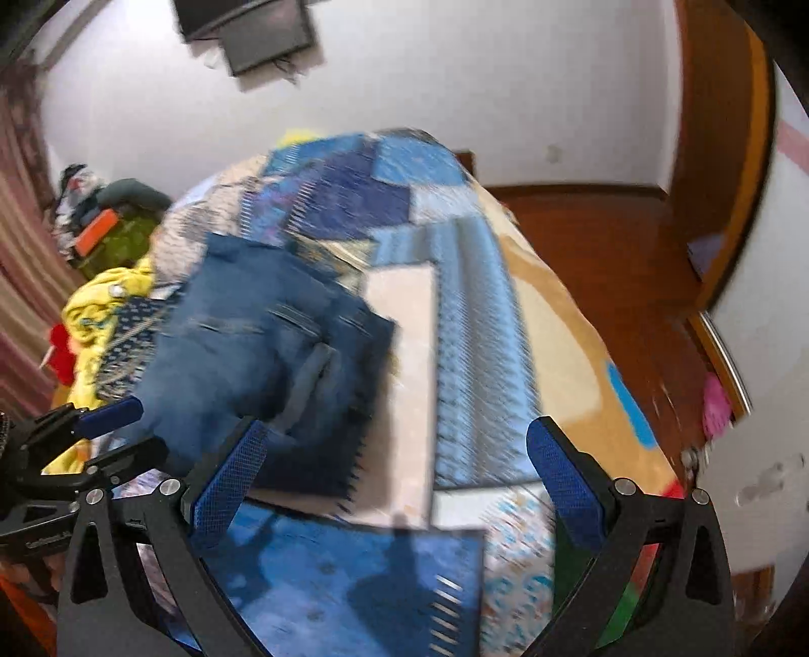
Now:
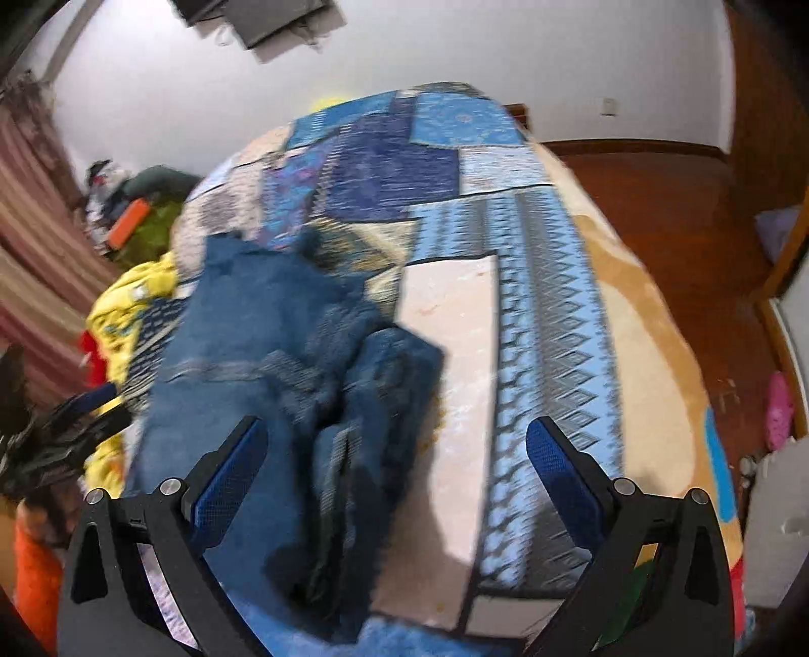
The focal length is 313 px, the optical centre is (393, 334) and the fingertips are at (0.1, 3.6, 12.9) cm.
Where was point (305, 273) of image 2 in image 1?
[296, 261]
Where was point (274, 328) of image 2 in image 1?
[275, 298]
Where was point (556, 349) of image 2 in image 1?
[482, 329]
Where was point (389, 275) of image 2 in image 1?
[351, 277]
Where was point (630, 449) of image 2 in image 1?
[544, 398]
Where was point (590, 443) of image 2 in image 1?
[510, 393]
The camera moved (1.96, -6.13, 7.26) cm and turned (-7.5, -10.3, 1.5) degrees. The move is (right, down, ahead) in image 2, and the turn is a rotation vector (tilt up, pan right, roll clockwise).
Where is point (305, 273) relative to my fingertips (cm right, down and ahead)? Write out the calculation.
In image 1: (296, 261)
Lens distortion: small
With the camera's turn undone = (296, 261) rotated by (7.5, 10.3, -1.5) degrees = (350, 222)
Disparity in y = 222 - 273 = -51 px
Pixels from centre = 222 - 334 = -112 px
Depth = (focal length * move down - pixels from centre * move ahead) / disparity = (313 * (-6.13) - (-112) * 7.26) / (-51) = (-1918.69 - (-813.12)) / (-51) = -1105.57 / (-51) = 21.7 cm
Right of the camera: about -6.4 cm
Down from the camera: about -4.5 cm
Offset = (right, down, depth) - fingertips = (-6.4, -4.5, 21.7) - (0.1, 3.6, 12.9) = (-6.5, -8.1, 8.8) cm
Would the fingertips close on that exact spot? no
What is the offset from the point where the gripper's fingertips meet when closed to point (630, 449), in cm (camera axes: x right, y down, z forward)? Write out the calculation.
In image 1: (544, 398)
Lens distortion: too large to triangulate
Depth by eye: about 13.5 cm
Right of the camera: about 13.9 cm
Down from the camera: about 6.7 cm
Offset = (right, down, depth) - fingertips = (13.9, 6.7, 13.5) - (0.1, 3.6, 12.9) = (13.8, 3.1, 0.6) cm
Would the fingertips close on that exact spot? no
